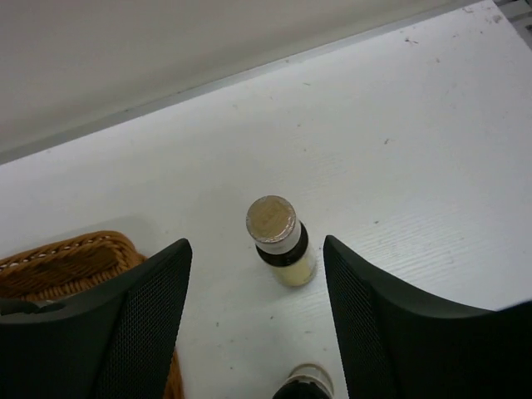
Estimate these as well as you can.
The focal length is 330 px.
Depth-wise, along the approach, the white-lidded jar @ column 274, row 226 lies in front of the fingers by 0.024 metres.
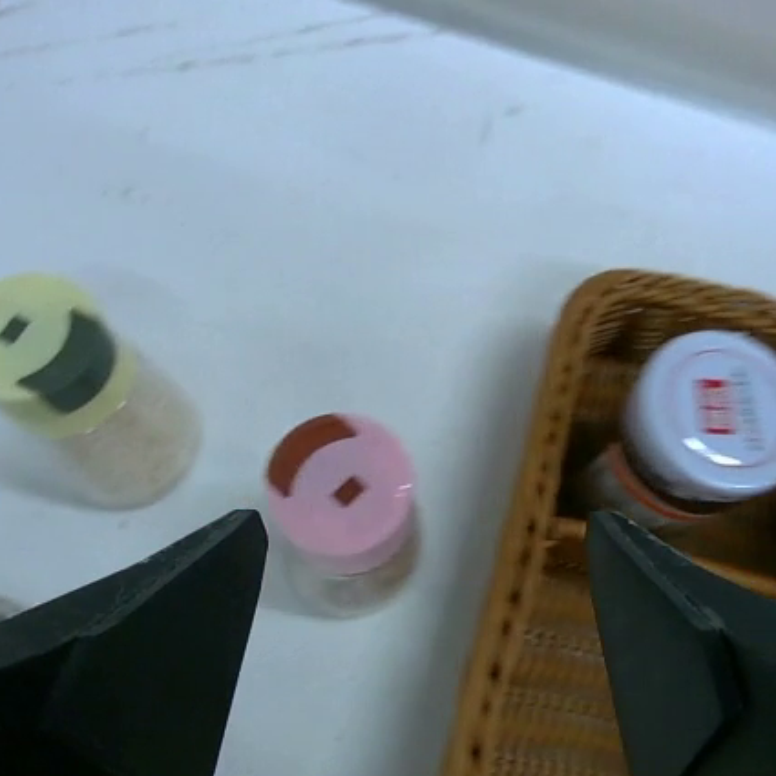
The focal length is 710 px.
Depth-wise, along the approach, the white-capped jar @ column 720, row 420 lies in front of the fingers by 0.081 metres.
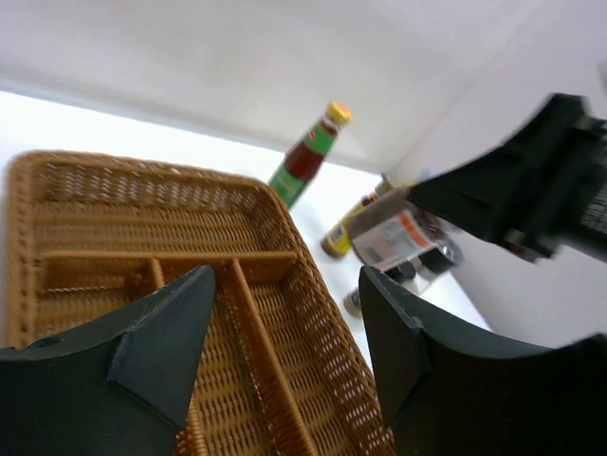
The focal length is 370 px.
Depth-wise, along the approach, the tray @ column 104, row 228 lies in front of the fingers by 0.167 metres.
